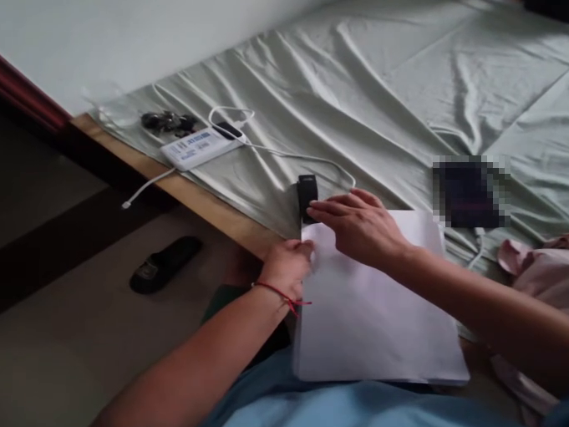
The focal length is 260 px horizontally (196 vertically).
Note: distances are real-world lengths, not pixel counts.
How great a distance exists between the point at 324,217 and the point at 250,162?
23.5 cm

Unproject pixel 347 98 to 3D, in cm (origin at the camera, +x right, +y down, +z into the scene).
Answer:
(13.7, -32.6, 58.9)

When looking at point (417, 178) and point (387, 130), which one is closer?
point (417, 178)

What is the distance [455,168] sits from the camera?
0.49 meters

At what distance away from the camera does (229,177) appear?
1.603ft

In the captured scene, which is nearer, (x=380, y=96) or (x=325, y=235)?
(x=325, y=235)

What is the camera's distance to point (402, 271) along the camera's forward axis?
0.940 ft

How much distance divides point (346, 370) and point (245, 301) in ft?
0.57

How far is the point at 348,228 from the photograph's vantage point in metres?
0.30

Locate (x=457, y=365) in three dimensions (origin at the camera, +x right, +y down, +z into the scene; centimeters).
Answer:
(21.7, 25.1, 30.0)

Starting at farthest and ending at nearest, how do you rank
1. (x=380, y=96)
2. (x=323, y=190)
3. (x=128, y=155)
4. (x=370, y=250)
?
1. (x=380, y=96)
2. (x=128, y=155)
3. (x=323, y=190)
4. (x=370, y=250)

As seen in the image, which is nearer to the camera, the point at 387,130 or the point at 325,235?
the point at 325,235

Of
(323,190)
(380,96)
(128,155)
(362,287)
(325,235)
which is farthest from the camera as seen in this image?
(380,96)

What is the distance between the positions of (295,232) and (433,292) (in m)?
0.21

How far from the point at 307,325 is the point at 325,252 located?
0.417 feet

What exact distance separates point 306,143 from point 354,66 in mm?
328

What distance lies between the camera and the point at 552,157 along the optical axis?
0.49 m

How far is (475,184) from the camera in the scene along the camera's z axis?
19.10 inches

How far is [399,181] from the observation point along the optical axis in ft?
1.54

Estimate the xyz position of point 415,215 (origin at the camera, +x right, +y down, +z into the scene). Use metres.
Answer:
(0.210, 0.004, 0.412)

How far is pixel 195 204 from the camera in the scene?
453 millimetres

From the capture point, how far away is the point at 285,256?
31.6cm

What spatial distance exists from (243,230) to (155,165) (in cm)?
24.9
